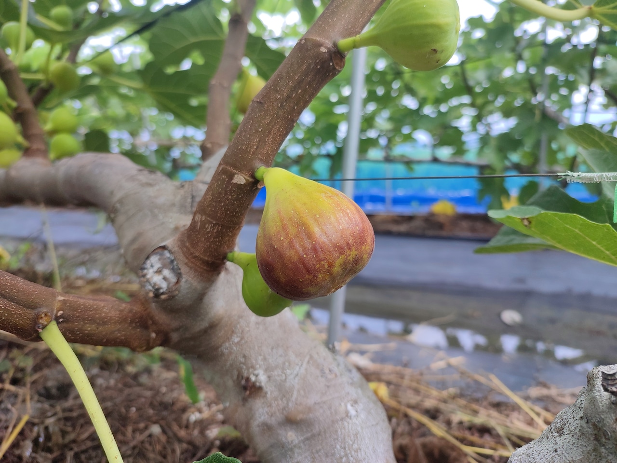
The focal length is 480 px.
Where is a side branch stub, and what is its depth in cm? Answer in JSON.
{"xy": [257, 150], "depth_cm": 27.1}
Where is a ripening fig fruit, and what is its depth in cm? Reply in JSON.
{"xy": [309, 236], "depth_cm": 23.9}
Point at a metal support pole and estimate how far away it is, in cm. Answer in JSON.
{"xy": [350, 174], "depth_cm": 59.1}
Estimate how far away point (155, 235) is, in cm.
40.0
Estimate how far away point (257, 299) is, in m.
0.289
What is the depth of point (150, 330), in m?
0.353
